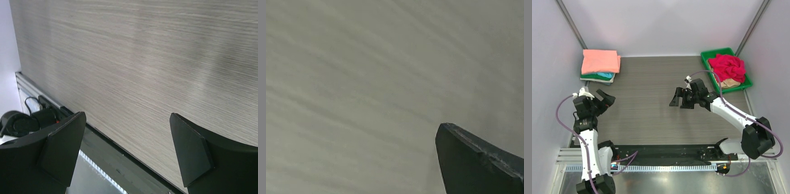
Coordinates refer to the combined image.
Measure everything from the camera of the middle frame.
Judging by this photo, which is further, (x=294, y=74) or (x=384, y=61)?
(x=384, y=61)

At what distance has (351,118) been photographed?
14.96 inches

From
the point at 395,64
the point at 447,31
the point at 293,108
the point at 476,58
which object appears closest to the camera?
the point at 293,108

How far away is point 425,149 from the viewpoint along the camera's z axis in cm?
46.2

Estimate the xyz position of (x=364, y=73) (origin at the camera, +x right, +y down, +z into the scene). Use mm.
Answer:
(-34, -26, 392)

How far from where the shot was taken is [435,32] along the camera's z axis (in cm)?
47.8

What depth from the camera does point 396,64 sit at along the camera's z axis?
1.405 feet

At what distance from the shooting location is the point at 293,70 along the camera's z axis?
33.1cm

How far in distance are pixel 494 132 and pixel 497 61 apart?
0.364 feet

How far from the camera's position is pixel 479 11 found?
549 millimetres

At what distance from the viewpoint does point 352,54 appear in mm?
381

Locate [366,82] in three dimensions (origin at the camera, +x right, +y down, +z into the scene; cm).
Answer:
(-3.2, -1.7, 39.5)

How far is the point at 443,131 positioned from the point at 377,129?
268mm

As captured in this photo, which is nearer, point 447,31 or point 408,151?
point 408,151

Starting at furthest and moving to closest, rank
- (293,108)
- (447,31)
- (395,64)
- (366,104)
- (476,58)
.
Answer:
(476,58) → (447,31) → (395,64) → (366,104) → (293,108)

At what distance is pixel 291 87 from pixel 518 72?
42.1 cm

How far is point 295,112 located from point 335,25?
102mm

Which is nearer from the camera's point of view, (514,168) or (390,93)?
(514,168)

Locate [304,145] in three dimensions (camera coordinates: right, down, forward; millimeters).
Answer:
(-88, 47, 340)

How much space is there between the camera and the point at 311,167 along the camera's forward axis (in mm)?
346

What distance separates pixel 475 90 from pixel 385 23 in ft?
0.630

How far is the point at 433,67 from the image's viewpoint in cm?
47.5

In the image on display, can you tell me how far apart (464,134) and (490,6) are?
1.596 feet
